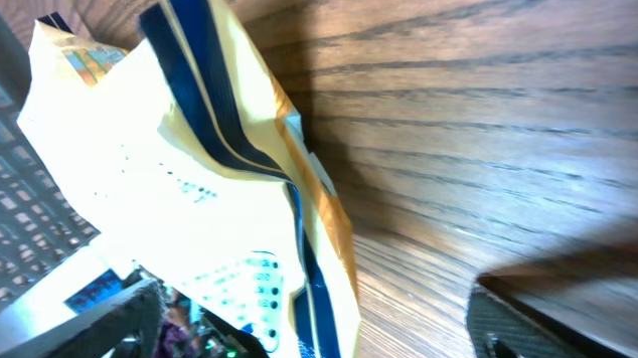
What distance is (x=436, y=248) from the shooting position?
0.099 metres

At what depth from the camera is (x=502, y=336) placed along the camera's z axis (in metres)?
0.080

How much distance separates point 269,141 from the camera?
0.288ft

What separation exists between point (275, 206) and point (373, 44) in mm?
46

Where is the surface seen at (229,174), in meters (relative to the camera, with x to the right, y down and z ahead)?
(-0.023, -0.001, 0.083)

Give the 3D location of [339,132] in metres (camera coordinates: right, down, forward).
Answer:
(0.006, -0.014, 0.099)

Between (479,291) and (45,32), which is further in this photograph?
(45,32)

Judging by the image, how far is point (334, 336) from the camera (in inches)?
3.71

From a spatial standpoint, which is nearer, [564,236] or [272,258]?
[564,236]

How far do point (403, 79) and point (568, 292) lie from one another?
64 millimetres

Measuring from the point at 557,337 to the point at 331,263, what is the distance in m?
0.051

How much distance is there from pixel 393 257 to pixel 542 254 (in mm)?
49

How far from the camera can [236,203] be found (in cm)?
8.8

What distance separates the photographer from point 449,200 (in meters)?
0.086

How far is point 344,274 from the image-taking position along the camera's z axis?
91mm

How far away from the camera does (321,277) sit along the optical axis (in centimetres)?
9.0

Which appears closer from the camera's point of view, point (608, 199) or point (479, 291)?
point (608, 199)

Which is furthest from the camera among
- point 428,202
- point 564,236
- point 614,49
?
point 428,202

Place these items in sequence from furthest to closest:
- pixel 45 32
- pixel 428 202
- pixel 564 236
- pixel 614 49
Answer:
1. pixel 45 32
2. pixel 428 202
3. pixel 564 236
4. pixel 614 49

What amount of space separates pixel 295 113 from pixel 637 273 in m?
0.083

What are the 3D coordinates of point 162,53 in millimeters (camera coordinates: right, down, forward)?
(-37, -29, 76)

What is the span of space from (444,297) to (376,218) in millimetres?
35

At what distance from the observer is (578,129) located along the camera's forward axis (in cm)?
5.8
